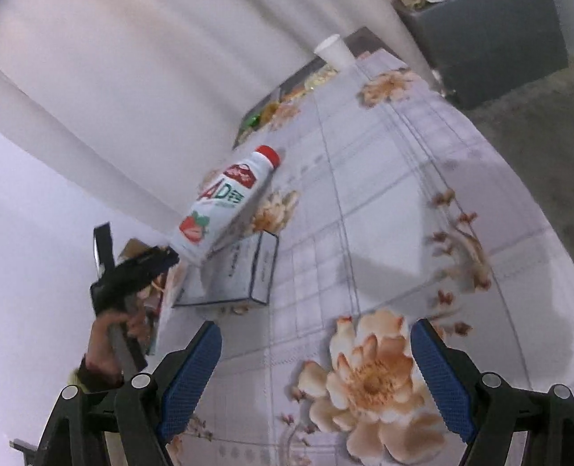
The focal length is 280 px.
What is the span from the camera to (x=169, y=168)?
1123 mm

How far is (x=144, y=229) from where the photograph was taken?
1.323 metres

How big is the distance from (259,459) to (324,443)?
3.10 inches

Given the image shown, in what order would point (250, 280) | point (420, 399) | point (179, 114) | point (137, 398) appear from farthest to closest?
point (179, 114)
point (250, 280)
point (420, 399)
point (137, 398)

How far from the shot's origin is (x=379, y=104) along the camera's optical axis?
11.48 inches

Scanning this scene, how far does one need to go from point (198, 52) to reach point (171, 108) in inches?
9.57

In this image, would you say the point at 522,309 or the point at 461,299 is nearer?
the point at 522,309

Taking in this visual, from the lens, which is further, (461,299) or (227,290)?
(227,290)

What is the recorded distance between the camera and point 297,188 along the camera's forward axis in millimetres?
334

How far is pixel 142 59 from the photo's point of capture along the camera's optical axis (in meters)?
0.756

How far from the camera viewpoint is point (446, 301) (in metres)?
0.143

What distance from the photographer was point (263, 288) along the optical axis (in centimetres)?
27.2

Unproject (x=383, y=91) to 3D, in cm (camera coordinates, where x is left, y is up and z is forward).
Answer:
(-11.8, 18.5, 30.1)

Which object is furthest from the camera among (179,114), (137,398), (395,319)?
(179,114)

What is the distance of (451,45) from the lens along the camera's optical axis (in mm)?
564

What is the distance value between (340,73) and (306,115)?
0.109 m

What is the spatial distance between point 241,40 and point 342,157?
30.10 inches

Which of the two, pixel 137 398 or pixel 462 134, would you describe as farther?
pixel 462 134

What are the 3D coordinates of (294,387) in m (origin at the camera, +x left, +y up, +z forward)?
(-0.004, -0.125, 0.197)

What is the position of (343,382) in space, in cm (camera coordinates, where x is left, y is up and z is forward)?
(-3.8, -10.5, 16.9)

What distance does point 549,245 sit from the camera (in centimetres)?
10.6

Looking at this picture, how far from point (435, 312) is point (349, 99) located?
32.0cm

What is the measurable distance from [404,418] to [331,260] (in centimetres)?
14.4
